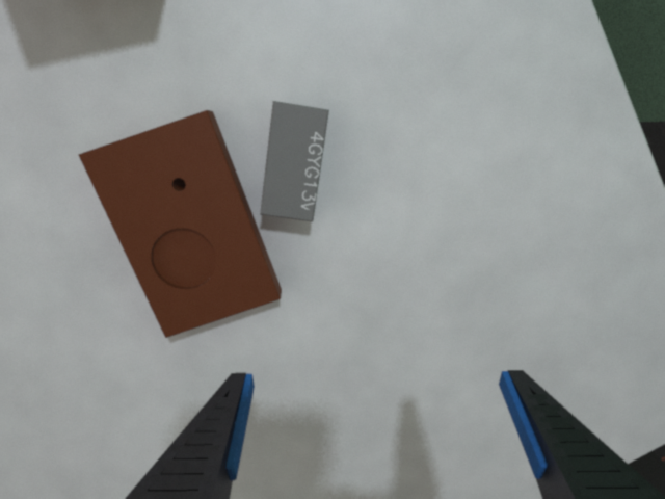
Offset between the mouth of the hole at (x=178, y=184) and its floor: 0.4 in
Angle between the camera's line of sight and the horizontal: 75°
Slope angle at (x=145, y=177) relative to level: 0°
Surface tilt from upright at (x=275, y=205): 90°
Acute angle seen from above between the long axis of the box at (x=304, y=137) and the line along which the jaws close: 80°
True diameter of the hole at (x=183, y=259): 1.2 in
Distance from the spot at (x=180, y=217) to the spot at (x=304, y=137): 2.7 in
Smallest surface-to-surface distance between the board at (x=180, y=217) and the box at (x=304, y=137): 0.2 in
